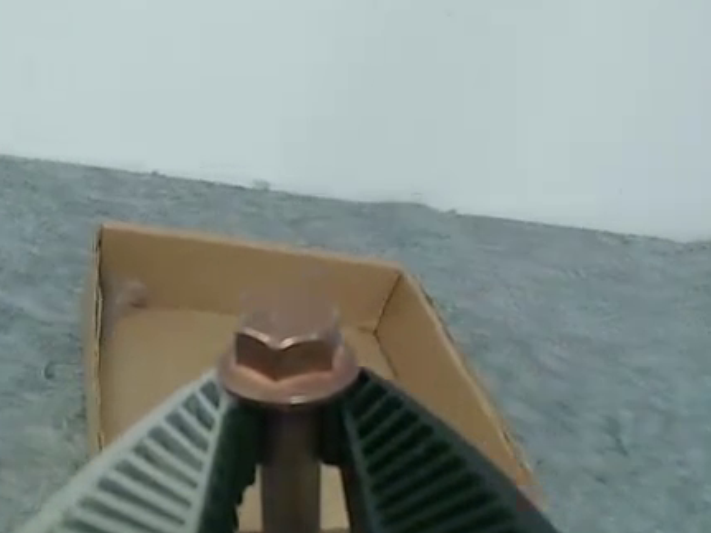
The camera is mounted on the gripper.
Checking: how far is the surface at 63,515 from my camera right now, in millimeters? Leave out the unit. 87
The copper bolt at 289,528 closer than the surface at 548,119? Yep.
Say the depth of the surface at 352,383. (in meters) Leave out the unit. 0.113
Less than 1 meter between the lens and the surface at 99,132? Yep.
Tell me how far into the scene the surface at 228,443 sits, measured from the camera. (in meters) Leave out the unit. 0.104
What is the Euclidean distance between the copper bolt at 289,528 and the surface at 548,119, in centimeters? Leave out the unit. 63.1
